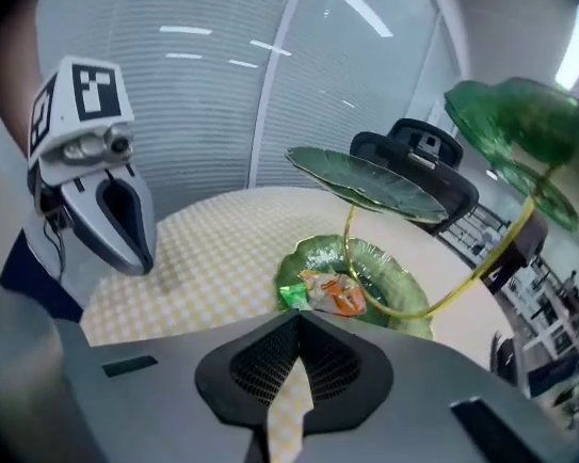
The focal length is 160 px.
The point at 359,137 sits 0.532 m from the camera.
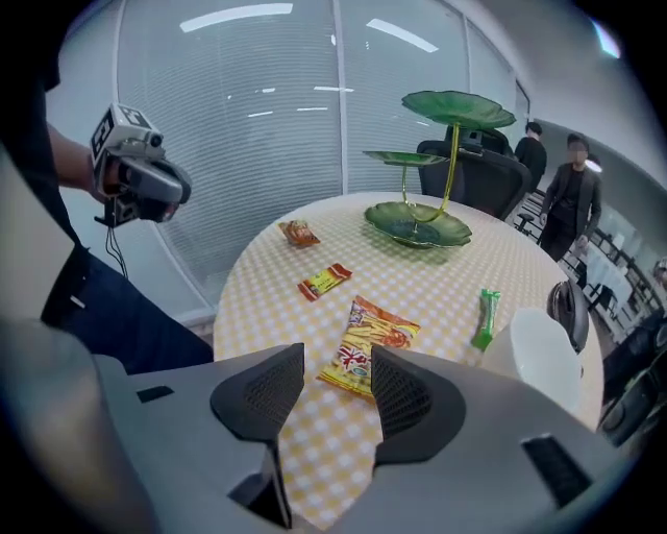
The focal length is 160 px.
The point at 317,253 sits 0.317 m from the camera.
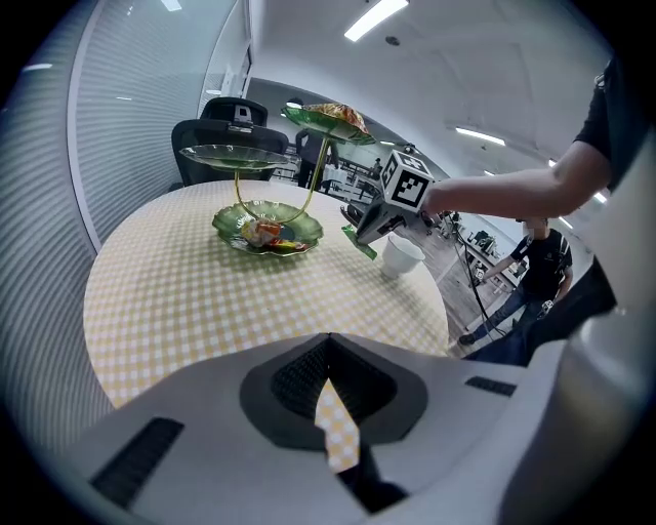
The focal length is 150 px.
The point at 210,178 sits 0.595 m from the camera.
